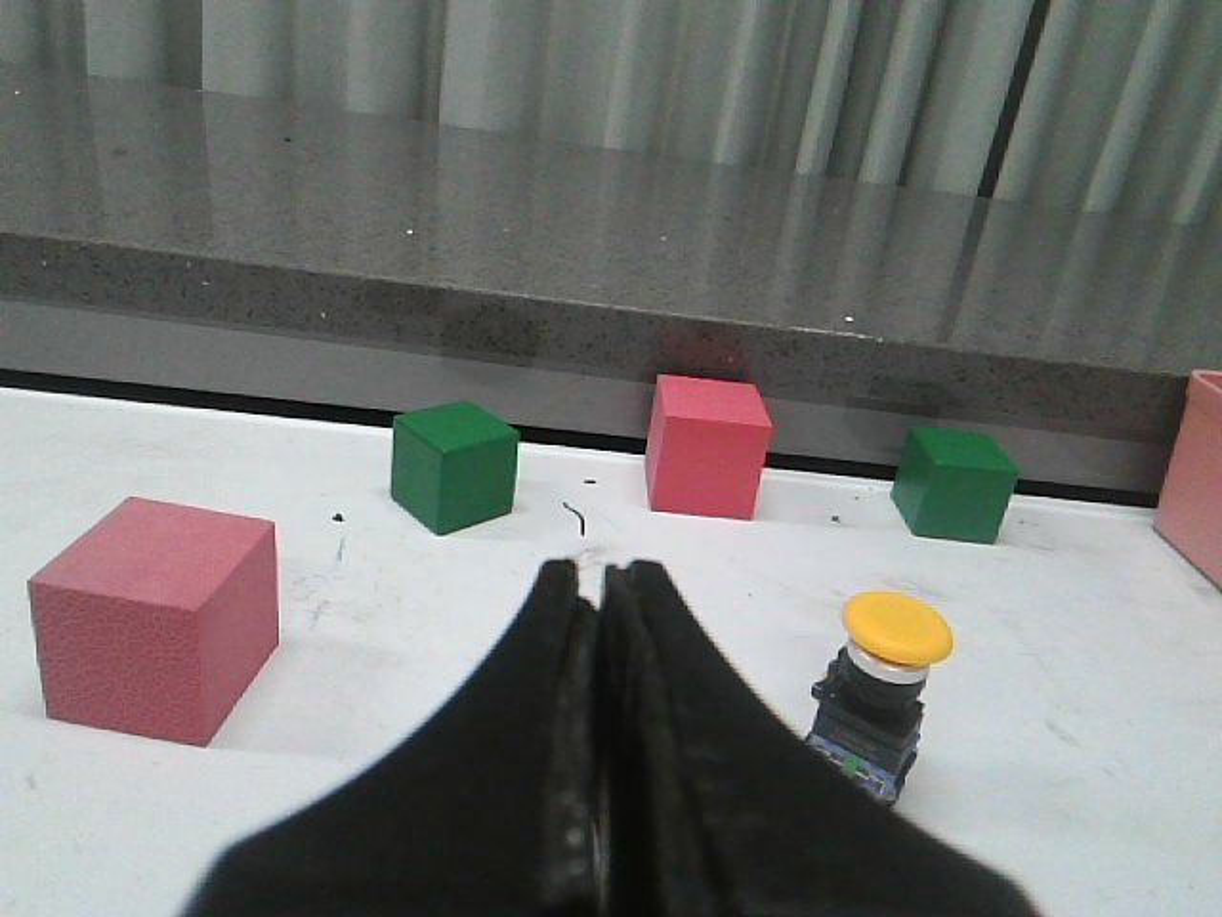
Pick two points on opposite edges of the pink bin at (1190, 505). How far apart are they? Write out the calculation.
Real size ≈ 10.1 cm
Edges: (1188, 386), (1188, 558)
Size in pixels = 558 − 386 = 172 px
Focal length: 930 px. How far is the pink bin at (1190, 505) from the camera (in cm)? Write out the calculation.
Distance from the camera = focal length × real size ÷ size in pixels = 930 × 10.1 ÷ 172 = 54.6 cm
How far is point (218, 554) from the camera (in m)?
0.335
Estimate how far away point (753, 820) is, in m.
0.066
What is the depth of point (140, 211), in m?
0.602
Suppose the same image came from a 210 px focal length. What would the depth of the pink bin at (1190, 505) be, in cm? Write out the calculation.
Distance from the camera = focal length × real size ÷ size in pixels = 210 × 10.1 ÷ 172 = 12.3 cm
